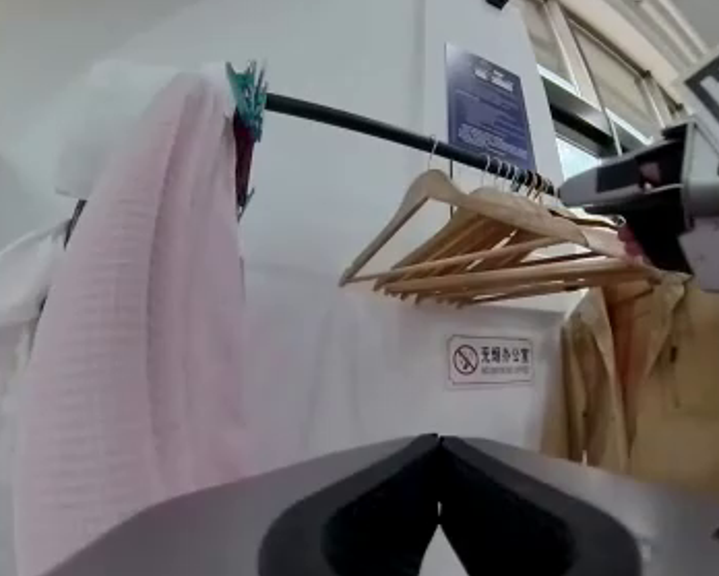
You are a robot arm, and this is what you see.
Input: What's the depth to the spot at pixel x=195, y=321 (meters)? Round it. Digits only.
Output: 0.21
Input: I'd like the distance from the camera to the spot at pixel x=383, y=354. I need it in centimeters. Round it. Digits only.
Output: 60
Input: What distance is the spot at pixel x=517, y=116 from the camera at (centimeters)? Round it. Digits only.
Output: 82
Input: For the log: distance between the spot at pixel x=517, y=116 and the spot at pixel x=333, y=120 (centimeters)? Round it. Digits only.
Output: 72
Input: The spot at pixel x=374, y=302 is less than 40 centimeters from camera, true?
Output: no
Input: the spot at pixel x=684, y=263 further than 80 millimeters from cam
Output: yes
